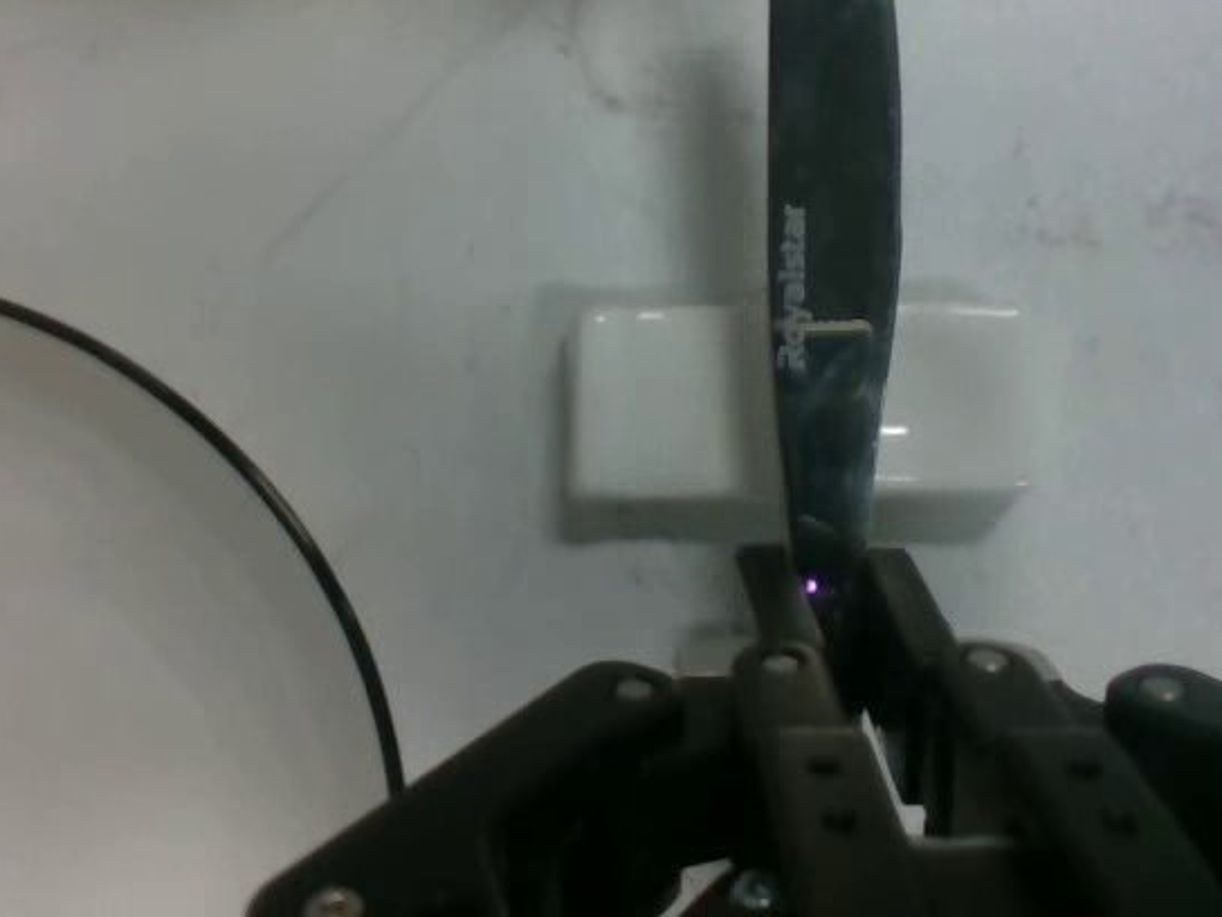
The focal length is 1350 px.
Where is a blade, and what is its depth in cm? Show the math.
Location: (832, 5)
Endpoints: (769, 214), (897, 214)
Size in the image = 897 − 769 = 128 px
Physical size ≈ 1.7 cm
Distance = focal length × physical size ÷ size in the image = 1350 × 1.7 ÷ 128 = 17.9 cm
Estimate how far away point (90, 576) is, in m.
0.216
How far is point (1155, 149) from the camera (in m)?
0.223
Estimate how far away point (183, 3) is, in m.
0.231
